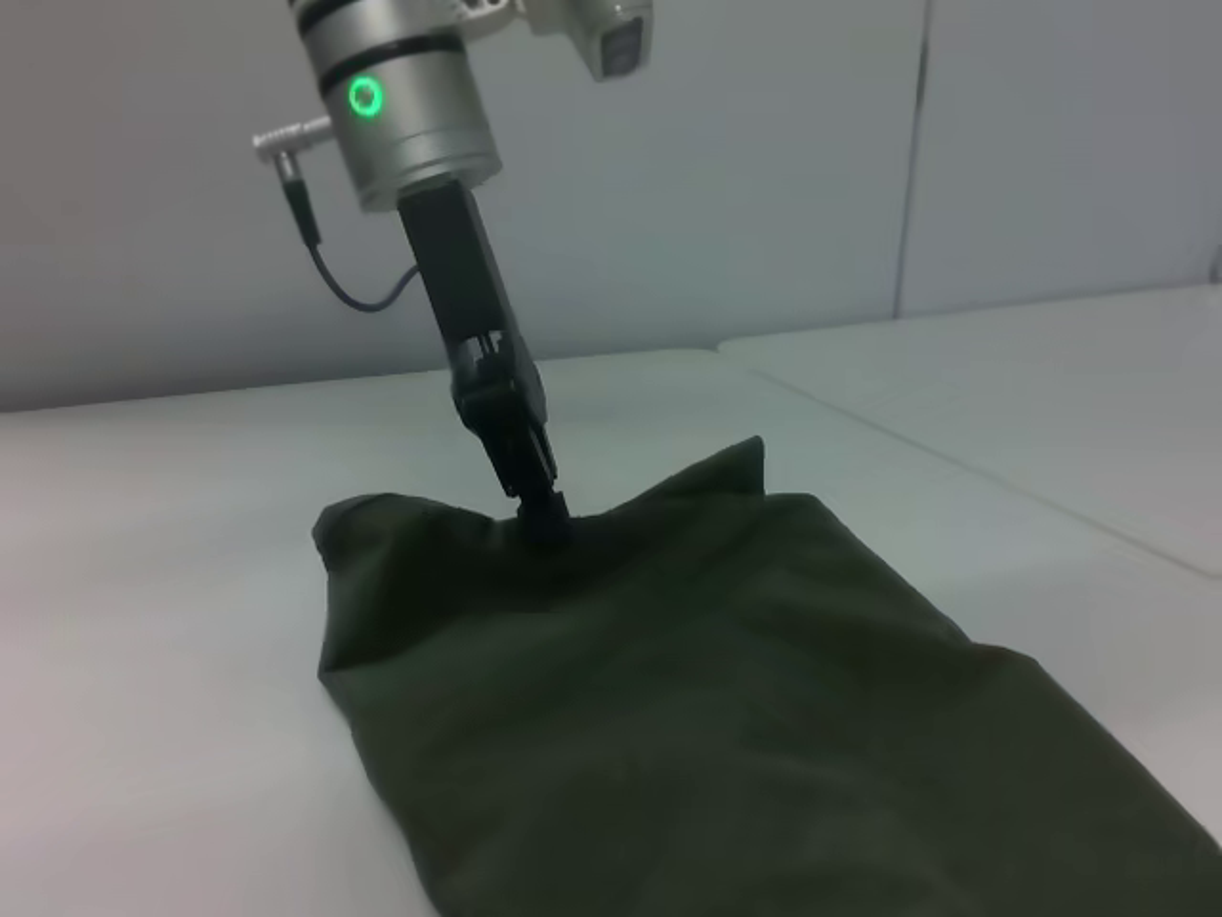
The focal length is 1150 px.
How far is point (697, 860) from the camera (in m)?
0.34
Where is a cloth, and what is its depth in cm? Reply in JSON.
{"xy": [669, 667], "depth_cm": 44.0}
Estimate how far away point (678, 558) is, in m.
0.52
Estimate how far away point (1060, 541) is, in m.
0.57
